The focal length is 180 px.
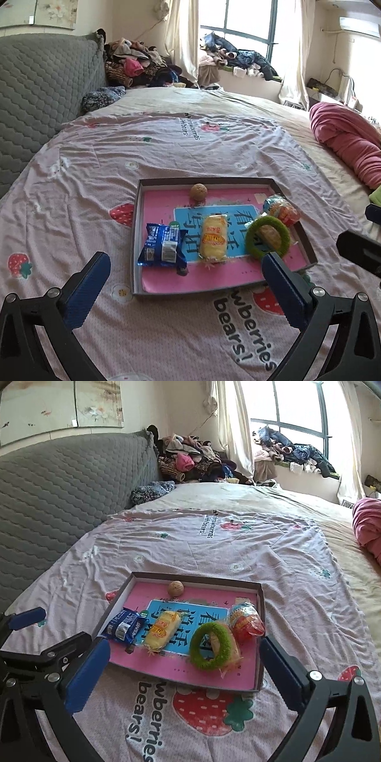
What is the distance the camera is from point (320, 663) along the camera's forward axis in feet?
0.750

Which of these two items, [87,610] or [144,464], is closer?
[87,610]

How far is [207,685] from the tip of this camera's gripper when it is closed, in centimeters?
17.3

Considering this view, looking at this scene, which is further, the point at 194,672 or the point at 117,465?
the point at 117,465

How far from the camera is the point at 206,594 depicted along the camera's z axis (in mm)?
393

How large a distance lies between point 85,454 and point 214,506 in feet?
2.647

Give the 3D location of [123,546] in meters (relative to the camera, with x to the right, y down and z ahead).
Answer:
(-0.228, -0.089, 0.590)

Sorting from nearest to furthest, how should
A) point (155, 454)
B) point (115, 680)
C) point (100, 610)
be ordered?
point (115, 680) < point (100, 610) < point (155, 454)

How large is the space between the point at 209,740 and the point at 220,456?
253.3 centimetres

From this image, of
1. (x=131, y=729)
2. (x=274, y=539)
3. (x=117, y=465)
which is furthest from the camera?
(x=117, y=465)

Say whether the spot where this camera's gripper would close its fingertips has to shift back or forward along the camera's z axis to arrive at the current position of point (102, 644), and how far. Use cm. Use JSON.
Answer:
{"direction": "back", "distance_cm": 2.9}

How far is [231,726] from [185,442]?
7.138 feet

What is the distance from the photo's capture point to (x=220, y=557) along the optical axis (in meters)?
0.484

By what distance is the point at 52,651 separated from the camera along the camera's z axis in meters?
0.100

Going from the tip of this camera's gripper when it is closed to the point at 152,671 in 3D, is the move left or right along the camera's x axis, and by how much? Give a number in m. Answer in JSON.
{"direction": "left", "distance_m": 0.061}

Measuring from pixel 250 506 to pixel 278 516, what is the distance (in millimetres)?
201

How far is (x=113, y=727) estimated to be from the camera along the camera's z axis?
18.0 centimetres

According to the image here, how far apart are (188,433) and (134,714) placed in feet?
9.038

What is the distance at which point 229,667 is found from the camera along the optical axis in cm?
23.9

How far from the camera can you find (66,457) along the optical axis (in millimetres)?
618

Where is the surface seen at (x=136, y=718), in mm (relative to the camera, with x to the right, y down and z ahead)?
(-82, 223, 197)

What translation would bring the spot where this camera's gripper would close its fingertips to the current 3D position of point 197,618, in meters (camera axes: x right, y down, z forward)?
(0.016, 0.045, 0.221)

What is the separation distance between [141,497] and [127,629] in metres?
1.028

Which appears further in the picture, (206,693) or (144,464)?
(144,464)

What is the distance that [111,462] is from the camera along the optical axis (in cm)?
93.3

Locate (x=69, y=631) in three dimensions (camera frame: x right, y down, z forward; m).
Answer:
(-0.281, 0.133, 0.330)

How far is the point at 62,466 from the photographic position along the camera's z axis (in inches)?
23.89
